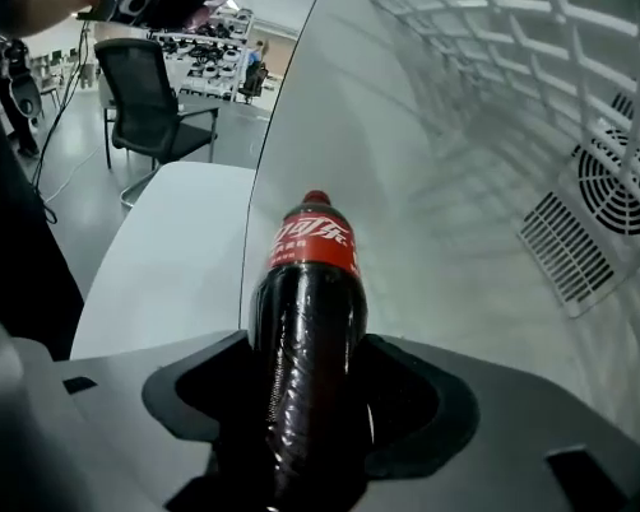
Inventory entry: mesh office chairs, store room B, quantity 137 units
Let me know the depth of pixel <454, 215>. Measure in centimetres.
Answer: It's about 20.7 centimetres away.
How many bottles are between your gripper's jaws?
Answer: There is one bottle between my gripper's jaws.
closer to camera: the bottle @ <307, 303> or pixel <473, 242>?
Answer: Should be the bottle @ <307, 303>.
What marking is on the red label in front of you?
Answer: White Chinese lettering
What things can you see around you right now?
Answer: I can see a bottle of dark drink, a black office chair, a white table, a white plastic basket, shelves and a person in the background.
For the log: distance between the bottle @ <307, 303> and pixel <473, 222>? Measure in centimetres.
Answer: 22.2 centimetres
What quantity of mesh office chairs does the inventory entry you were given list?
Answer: 137 units
